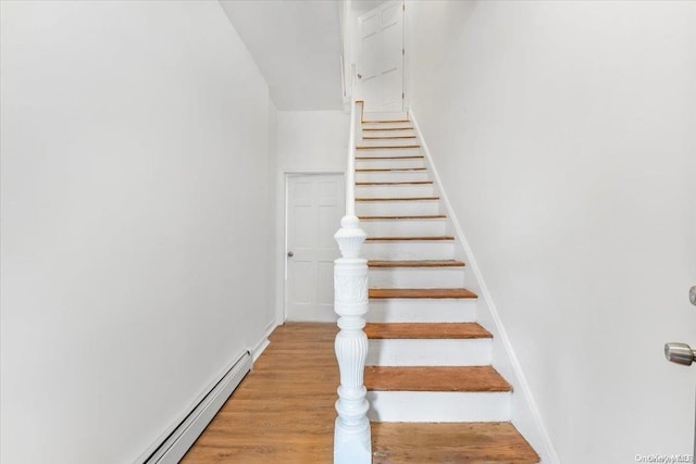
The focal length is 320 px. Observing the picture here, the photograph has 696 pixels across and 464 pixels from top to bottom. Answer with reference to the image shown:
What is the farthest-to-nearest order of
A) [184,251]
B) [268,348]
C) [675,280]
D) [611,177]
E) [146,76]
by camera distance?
[268,348], [184,251], [146,76], [611,177], [675,280]

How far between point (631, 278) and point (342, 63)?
288 centimetres

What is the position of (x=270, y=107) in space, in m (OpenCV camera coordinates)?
(-0.86, -1.39, 3.54)

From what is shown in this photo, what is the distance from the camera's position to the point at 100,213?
44.3 inches

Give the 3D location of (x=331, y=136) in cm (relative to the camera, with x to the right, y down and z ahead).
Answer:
(-20, -116, 387)

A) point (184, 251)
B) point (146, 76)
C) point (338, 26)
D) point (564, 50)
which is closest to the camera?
point (564, 50)

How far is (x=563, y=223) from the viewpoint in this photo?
117 cm

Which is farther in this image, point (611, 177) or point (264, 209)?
point (264, 209)

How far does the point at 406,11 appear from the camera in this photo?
4.84m

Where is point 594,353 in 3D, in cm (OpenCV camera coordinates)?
(80, 39, 103)

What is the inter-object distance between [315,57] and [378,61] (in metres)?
2.68

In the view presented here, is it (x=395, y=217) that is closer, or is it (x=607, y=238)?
(x=607, y=238)

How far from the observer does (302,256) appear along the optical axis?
392cm

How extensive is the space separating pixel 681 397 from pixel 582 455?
0.48 m

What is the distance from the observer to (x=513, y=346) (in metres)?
1.52

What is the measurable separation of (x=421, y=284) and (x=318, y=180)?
219 cm

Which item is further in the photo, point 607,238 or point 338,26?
point 338,26

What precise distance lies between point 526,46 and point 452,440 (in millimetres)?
1777

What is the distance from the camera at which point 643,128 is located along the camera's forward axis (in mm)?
853

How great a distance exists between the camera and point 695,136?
73 cm

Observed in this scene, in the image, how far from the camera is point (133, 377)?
1.27 m

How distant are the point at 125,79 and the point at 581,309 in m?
1.88

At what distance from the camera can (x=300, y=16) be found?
2.35 metres
